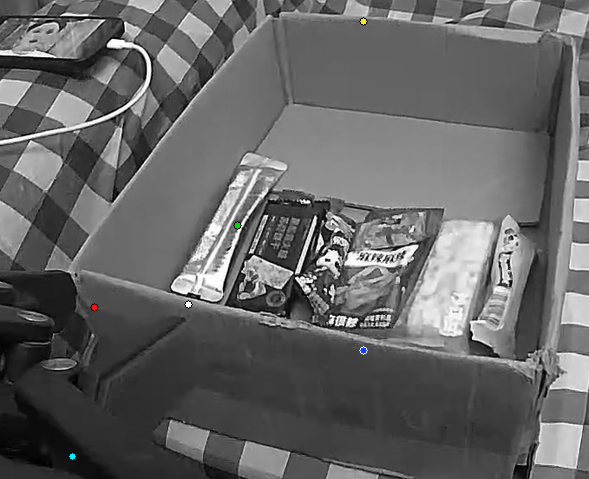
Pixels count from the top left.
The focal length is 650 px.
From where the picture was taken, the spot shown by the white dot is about 343 mm away.
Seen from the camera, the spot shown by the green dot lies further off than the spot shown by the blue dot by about 197 mm.
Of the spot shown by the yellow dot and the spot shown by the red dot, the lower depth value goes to the spot shown by the red dot.
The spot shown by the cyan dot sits 77 mm from the camera.
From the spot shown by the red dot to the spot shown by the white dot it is 75 mm.
